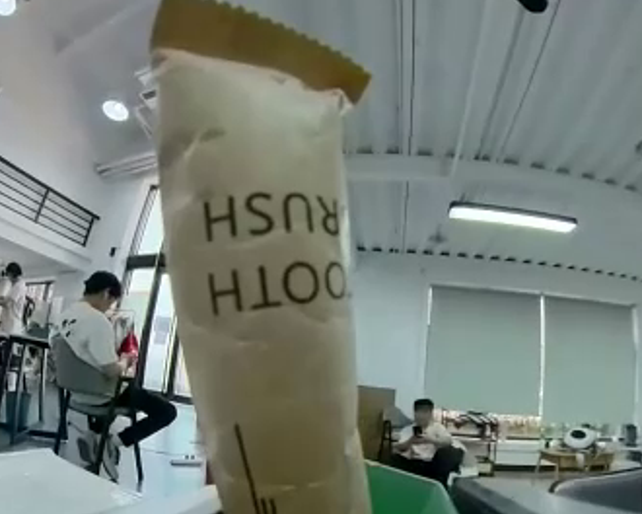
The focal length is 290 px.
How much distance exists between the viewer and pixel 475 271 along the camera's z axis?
12.863ft

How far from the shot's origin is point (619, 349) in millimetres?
3072

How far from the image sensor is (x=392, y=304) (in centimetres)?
401.0

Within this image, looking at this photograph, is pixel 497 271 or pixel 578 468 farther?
pixel 497 271

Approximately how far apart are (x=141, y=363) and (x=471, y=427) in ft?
18.62

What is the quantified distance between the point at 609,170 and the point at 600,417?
3626mm

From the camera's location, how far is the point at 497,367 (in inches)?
135.19

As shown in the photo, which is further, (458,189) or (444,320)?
(444,320)

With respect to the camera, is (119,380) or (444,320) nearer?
(119,380)

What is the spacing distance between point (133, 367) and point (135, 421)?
4.07 m

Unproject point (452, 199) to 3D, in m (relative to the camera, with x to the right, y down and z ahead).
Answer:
(1.304, -0.628, 2.878)

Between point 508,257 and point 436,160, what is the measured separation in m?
2.31

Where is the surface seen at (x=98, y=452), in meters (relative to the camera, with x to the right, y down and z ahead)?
(-1.224, 0.929, 1.140)

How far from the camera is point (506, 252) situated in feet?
11.87

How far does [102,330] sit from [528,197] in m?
3.35

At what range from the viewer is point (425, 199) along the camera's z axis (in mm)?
2982

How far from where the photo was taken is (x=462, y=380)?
11.324 ft

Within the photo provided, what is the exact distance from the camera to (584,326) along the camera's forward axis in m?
3.36

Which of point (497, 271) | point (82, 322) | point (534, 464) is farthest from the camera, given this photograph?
point (497, 271)

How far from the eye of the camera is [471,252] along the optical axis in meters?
3.82

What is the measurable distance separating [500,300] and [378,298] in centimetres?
181.3

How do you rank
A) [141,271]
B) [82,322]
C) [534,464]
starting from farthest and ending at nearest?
1. [141,271]
2. [534,464]
3. [82,322]

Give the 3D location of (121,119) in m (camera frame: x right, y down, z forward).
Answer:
(-3.741, -2.769, 5.171)
